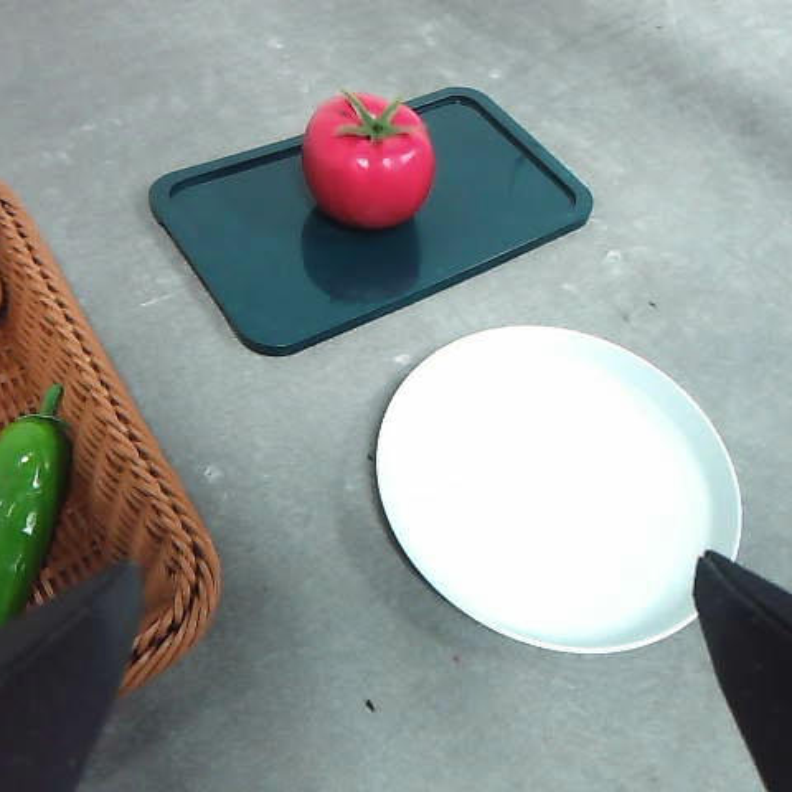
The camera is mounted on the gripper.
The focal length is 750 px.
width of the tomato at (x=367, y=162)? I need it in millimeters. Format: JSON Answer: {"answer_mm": 80}
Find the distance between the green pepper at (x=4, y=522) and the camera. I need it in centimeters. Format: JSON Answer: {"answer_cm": 30.9}
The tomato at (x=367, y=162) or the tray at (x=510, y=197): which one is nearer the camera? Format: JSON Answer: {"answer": "tomato"}
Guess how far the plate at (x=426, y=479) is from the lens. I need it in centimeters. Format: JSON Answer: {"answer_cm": 38.1}
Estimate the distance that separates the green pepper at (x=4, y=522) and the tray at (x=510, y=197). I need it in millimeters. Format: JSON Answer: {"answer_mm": 368}
